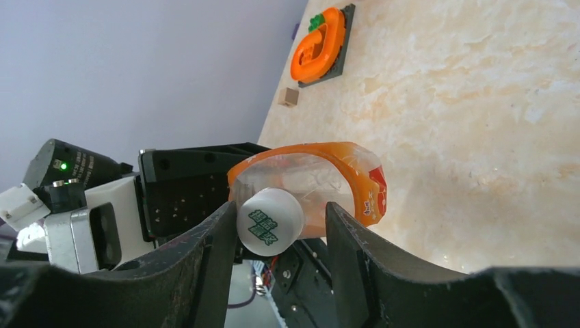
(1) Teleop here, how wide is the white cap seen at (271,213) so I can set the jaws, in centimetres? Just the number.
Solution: 3
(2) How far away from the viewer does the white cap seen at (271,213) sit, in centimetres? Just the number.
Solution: 14
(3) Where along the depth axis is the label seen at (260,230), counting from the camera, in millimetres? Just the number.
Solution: 137
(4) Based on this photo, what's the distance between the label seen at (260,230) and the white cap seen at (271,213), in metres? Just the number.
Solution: 0.01
